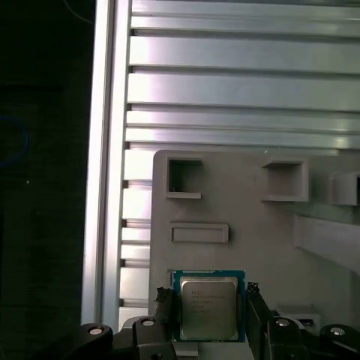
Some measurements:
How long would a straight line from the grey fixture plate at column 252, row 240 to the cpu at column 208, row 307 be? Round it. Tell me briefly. Best guess: 6 inches.
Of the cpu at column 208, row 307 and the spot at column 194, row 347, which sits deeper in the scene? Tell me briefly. the spot at column 194, row 347
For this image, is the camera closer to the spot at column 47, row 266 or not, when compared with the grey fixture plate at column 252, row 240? no
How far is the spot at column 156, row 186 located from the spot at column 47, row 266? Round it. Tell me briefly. approx 41 inches
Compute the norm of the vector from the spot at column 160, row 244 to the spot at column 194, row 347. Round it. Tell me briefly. Roughly 4 inches in a straight line.
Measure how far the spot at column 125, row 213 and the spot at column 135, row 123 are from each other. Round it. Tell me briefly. Roughly 4 inches in a straight line.
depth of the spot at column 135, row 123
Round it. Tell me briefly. About 12 inches.
